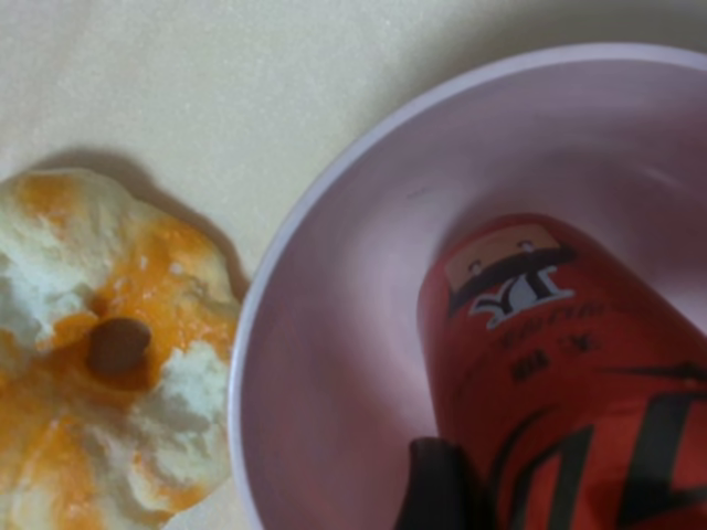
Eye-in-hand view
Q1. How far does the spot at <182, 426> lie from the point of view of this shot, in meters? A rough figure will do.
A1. 0.19 meters

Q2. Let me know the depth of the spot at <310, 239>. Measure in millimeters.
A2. 155 millimeters

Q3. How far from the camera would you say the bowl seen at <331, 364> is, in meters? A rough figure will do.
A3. 0.19 meters

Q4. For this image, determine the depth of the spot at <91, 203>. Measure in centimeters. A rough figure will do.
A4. 18 centimeters

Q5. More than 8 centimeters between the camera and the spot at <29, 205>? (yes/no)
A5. Yes

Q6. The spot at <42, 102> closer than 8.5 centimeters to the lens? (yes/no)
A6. No

